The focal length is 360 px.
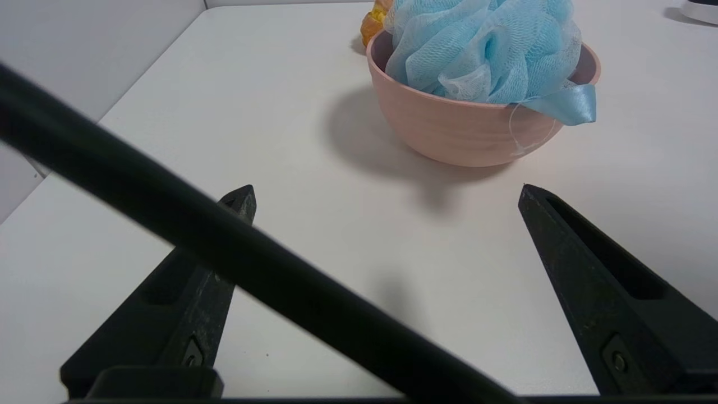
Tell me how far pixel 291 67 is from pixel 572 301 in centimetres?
37.9

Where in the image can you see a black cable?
(224, 247)

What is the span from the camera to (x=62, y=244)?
0.231 m

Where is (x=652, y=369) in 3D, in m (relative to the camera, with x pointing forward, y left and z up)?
(0.068, -0.056, -0.031)

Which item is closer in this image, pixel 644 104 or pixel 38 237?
pixel 38 237

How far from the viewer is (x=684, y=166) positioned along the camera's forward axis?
10.44 inches

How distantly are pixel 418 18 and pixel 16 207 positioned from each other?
30.4cm

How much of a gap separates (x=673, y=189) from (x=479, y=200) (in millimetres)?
137

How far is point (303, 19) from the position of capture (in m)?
0.509

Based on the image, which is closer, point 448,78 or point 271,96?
point 448,78

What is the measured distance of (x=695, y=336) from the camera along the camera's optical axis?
67mm

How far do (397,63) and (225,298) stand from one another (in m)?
0.176

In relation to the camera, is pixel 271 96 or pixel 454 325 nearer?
pixel 454 325

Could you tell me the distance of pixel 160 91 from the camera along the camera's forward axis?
375 millimetres

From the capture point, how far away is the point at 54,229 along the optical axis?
0.241 m

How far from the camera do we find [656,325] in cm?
6.9

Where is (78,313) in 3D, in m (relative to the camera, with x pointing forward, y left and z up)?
(0.196, 0.154, -0.060)

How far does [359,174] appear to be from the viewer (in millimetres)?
271
